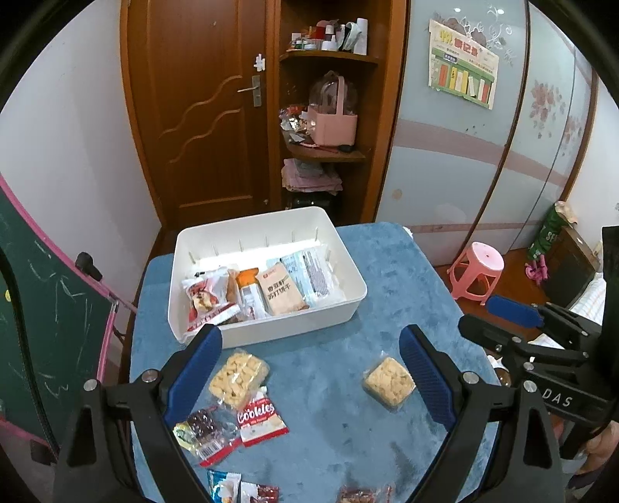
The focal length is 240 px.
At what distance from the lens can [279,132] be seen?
1238mm

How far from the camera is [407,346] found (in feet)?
0.328

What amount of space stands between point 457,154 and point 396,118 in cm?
38.0

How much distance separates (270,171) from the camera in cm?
142.7

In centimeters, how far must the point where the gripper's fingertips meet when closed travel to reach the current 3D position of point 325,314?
23.2

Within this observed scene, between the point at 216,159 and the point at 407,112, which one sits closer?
the point at 407,112

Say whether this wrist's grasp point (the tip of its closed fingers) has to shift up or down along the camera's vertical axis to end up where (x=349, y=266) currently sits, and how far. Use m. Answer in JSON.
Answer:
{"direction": "up", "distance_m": 0.028}

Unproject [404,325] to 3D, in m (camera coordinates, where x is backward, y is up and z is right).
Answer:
(-0.406, -0.116, 0.180)

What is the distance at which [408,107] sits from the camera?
0.667 m

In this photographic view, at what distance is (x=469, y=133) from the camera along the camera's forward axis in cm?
75.2

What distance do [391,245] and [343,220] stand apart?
0.689 m

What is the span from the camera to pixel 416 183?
92.9 cm

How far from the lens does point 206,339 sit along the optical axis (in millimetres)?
93

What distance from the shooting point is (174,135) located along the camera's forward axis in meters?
1.107

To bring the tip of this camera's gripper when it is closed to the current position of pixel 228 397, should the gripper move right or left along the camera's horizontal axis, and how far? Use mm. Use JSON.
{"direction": "left", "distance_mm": 109}

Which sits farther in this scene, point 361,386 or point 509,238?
point 509,238

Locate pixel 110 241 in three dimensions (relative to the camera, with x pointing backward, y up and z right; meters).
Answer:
(-0.876, 0.103, -0.975)

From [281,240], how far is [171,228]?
1436 millimetres

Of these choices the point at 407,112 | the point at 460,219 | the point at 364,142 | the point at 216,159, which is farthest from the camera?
the point at 216,159

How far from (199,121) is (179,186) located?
1.537 feet

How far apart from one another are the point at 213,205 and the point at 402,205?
1.209 meters

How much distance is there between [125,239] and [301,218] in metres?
1.111

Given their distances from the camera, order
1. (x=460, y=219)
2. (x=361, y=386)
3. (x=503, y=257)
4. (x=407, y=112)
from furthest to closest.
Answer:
(x=503, y=257), (x=460, y=219), (x=407, y=112), (x=361, y=386)

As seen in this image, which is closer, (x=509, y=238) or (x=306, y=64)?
(x=306, y=64)

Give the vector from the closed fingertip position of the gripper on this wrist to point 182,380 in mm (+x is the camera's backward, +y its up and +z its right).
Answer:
(62, -7, -44)

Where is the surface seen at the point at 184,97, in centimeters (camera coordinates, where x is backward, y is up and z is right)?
(-96.0, 92.3, -68.6)

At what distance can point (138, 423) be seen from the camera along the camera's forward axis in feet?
0.145
